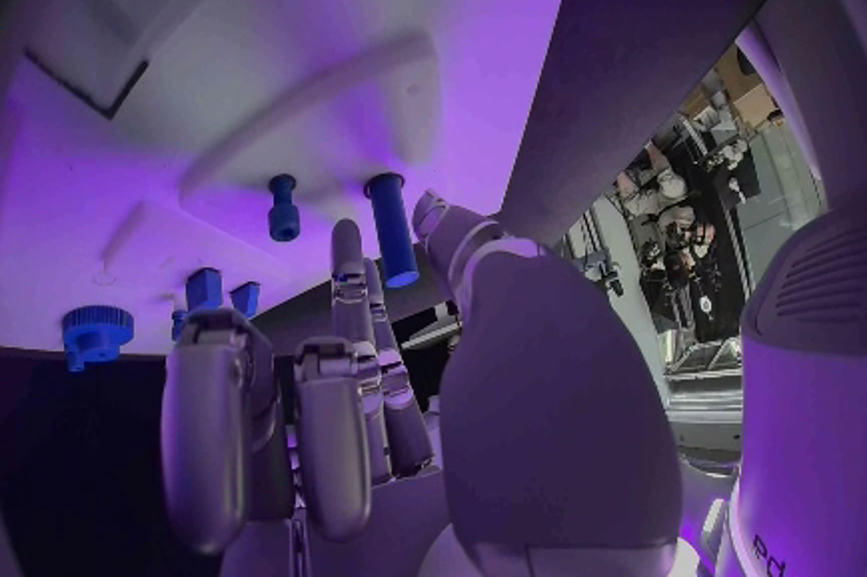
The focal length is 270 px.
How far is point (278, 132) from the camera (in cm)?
7.3
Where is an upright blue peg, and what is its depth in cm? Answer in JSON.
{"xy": [390, 228], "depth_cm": 11.5}
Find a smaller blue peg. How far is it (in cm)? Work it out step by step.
Location: (286, 206)
Edge pixels: (283, 174), (283, 242)
Span in the image = 242 - 174 = 68 px
Physical span ≈ 2.3 cm
Distance = focal length * physical span / span in the image = 270 * 2.3 / 68 = 9.1 cm
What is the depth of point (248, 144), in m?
0.071
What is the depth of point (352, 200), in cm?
12.8
